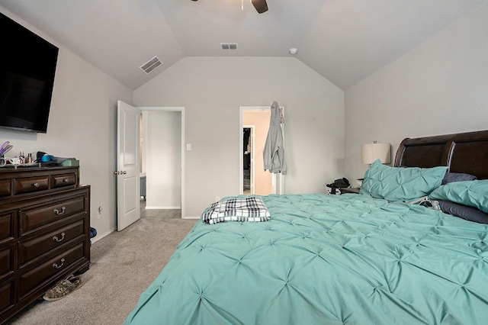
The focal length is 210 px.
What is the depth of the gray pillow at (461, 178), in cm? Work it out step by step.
Endpoints: (441, 182), (476, 177)
Actual span ≈ 29.8 cm
Span in the image = √((476 - 441)² + (182 - 177)²) = 35 px
Depth = focal length × actual span / span in the image = 210 × 29.8 / 35 = 178.8 cm
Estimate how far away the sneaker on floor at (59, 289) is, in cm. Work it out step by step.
Endpoints: (44, 300), (80, 276)
Actual span ≈ 36.1 cm
Span in the image = √((80 - 44)² + (300 - 276)²) = 43 px
Depth = focal length × actual span / span in the image = 210 × 36.1 / 43 = 176.3 cm
